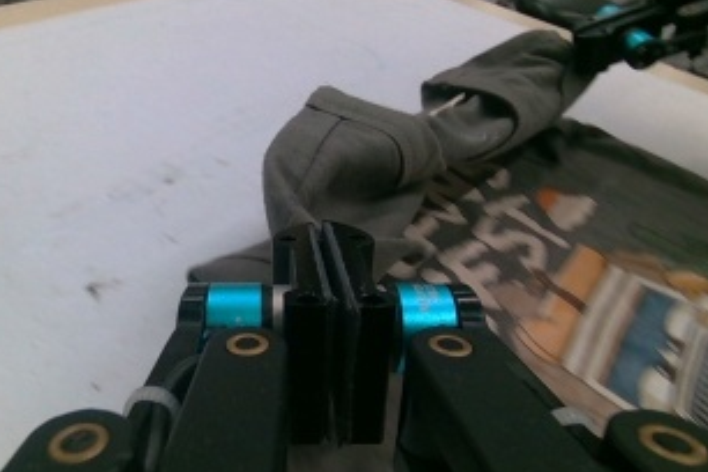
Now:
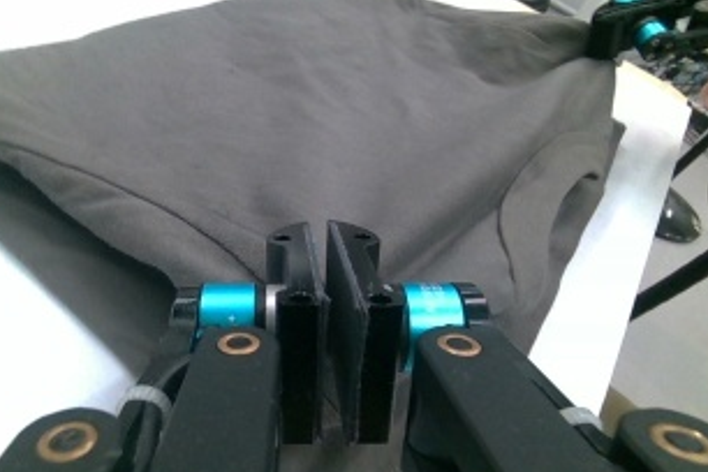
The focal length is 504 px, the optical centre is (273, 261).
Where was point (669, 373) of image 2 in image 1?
out of view
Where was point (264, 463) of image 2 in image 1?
on the gripper
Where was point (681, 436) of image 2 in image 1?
on the gripper
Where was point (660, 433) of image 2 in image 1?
on the gripper
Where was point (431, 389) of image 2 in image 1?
on the gripper
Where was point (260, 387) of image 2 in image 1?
on the gripper
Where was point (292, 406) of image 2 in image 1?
on the gripper
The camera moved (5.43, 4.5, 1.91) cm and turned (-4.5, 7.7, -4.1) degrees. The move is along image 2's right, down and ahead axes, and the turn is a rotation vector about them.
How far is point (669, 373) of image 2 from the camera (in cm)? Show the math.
Match in image 1: out of view, so can't triangulate
Estimated depth ≈ 123.0 cm
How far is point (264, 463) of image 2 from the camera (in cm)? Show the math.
Match in image 1: it moves with the camera, so can't triangulate
Estimated depth ≈ 5.3 cm
